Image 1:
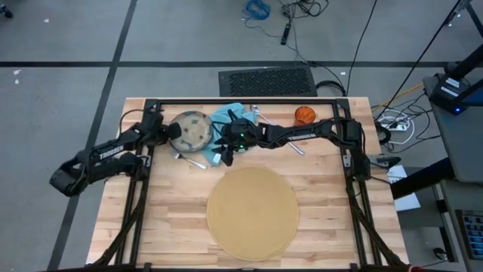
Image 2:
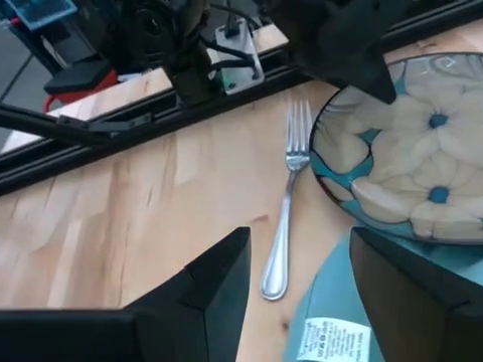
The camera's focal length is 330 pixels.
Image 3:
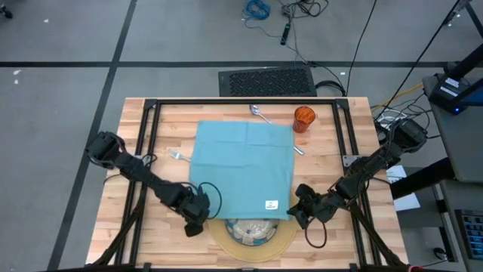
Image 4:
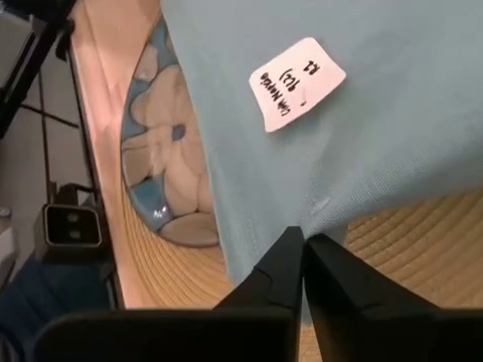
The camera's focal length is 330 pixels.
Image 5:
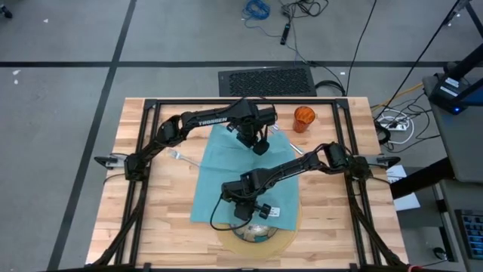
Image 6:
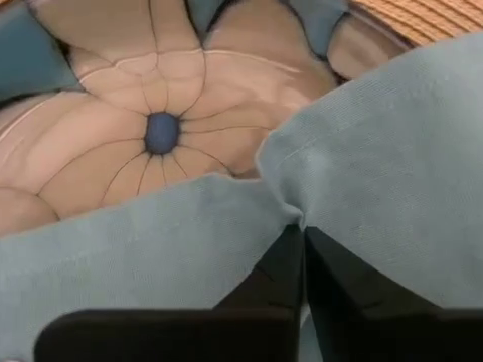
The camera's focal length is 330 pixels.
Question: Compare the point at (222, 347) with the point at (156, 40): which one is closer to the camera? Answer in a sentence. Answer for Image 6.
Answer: For the point at (222, 347) versus the point at (156, 40), closer to the camera is the point at (222, 347).

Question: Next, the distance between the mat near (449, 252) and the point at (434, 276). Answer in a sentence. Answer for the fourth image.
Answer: From the mat near (449, 252) to the point at (434, 276) it is 0.011 m.

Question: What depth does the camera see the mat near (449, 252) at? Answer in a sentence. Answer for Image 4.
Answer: Measured from the camera, the mat near (449, 252) is 0.125 m away.

